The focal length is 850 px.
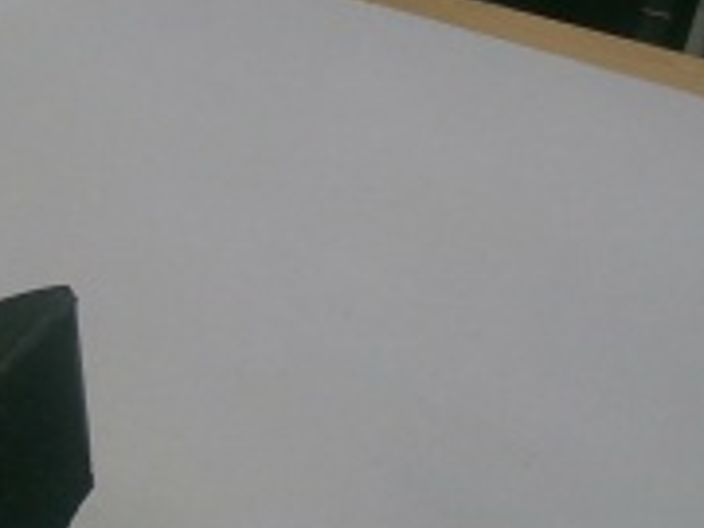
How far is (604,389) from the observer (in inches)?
9.31

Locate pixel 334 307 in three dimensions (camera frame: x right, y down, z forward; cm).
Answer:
(-0.5, 1.3, 25.7)

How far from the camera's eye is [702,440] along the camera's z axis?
0.224 m

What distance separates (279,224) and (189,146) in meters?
0.063

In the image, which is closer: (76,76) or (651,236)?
(651,236)

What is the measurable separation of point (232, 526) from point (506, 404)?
3.19 inches

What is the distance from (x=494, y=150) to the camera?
343mm

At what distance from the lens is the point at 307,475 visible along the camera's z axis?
0.672ft

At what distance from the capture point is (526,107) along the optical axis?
374mm

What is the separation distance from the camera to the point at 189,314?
0.818ft

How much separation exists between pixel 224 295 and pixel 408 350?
0.058m

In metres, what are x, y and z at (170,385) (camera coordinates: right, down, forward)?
(-0.049, 0.032, 0.226)

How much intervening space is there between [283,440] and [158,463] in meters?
0.031

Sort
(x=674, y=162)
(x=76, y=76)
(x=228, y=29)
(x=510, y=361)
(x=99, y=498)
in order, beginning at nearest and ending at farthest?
1. (x=99, y=498)
2. (x=510, y=361)
3. (x=674, y=162)
4. (x=76, y=76)
5. (x=228, y=29)

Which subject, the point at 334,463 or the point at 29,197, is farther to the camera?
the point at 29,197

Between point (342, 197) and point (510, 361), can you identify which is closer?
point (510, 361)

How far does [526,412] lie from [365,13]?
0.288 meters

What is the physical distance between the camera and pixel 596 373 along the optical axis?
0.794ft

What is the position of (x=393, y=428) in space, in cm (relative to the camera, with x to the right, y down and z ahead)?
(1.1, 4.2, 21.9)

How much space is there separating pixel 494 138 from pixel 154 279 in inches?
6.21

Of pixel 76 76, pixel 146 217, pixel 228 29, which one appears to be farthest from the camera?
pixel 228 29

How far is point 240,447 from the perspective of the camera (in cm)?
21.1

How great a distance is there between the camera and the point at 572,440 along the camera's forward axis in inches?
8.68
